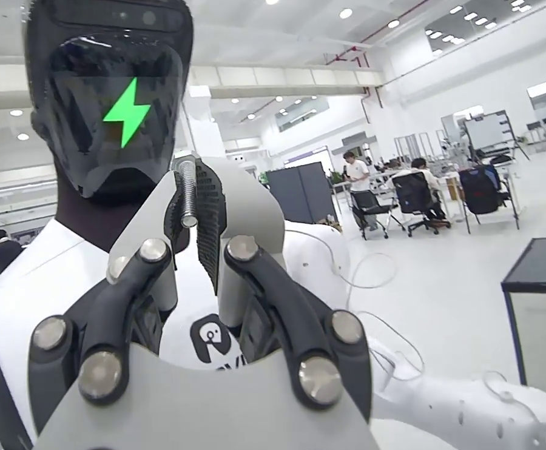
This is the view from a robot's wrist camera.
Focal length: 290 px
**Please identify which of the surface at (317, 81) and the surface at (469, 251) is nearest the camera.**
surface at (469, 251)

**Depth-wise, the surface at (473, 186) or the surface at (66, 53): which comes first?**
surface at (66, 53)

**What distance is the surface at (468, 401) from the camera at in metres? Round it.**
0.4

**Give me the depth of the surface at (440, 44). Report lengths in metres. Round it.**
6.4

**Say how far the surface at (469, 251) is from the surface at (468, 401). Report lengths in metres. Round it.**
2.9

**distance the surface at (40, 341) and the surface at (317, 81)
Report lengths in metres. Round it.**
7.4

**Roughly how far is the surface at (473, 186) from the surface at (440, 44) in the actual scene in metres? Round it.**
5.3

